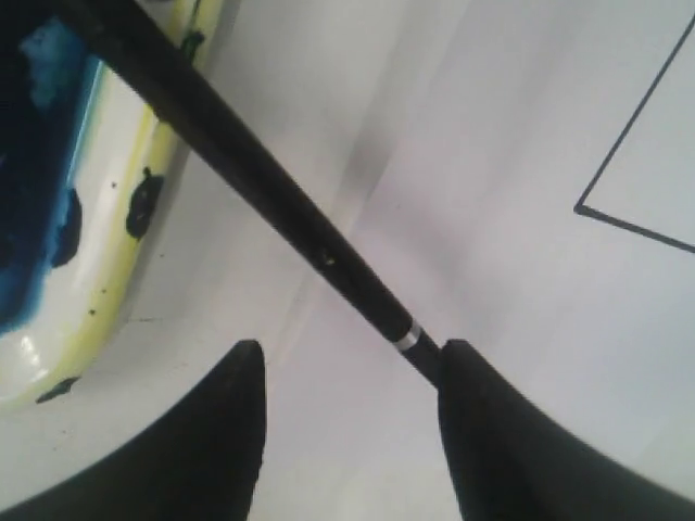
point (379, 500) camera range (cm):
22.8
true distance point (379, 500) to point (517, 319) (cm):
9.8
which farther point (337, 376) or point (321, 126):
point (337, 376)
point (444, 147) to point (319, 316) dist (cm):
6.5
